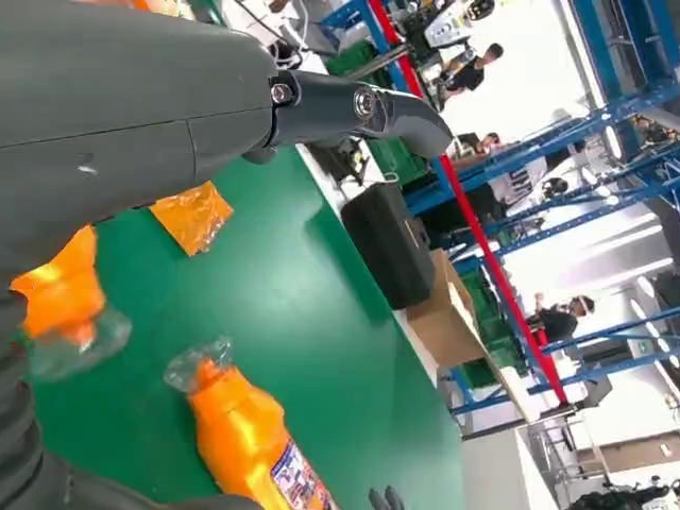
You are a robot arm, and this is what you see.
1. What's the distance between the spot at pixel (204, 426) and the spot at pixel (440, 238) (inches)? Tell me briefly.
About 111.8 inches.
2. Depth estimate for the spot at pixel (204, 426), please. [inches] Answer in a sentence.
The camera is 15.1 inches from the spot at pixel (204, 426).
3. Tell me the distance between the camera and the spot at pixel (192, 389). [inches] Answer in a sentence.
Its depth is about 15.3 inches.
